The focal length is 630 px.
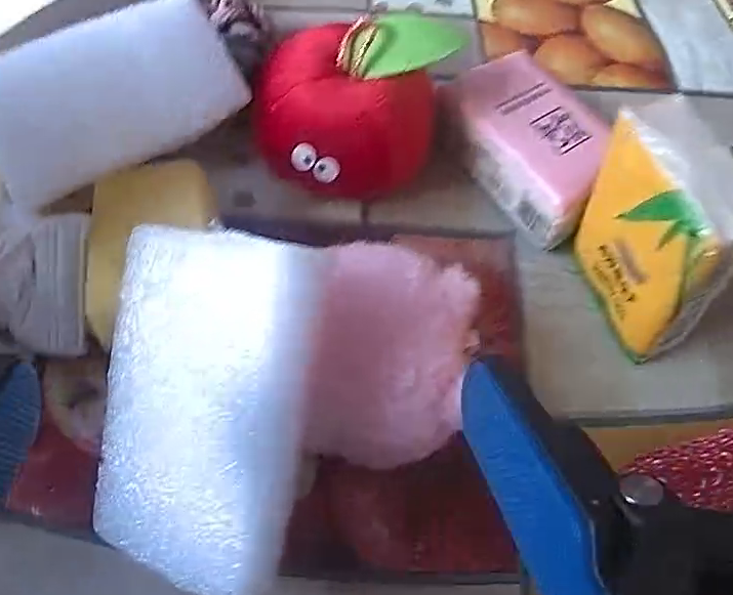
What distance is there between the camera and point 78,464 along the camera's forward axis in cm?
17.8

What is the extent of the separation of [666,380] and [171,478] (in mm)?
161

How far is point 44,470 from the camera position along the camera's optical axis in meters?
0.176

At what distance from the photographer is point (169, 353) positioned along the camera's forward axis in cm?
13.8

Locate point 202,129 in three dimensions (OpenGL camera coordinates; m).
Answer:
(-0.053, 0.054, -0.196)

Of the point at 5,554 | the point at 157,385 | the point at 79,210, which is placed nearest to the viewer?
the point at 157,385

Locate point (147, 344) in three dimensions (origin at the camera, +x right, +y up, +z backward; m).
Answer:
(-0.050, -0.012, -0.140)

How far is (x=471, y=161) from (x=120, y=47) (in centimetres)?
13.2

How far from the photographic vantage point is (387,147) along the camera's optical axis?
0.198 meters

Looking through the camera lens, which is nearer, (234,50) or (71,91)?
(71,91)

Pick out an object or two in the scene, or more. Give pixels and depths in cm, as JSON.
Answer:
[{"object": "pink pack", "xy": [535, 142], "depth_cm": 21.5}, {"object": "yellow tissue pack", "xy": [663, 245], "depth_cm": 16.3}]

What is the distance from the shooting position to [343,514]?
0.582 feet

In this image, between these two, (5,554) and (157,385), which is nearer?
(157,385)

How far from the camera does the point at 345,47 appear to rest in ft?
0.666

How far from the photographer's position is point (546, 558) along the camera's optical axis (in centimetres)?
8.6

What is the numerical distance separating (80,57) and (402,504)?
17.3 centimetres

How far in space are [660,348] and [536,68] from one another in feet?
0.389

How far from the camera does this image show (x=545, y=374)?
0.201m
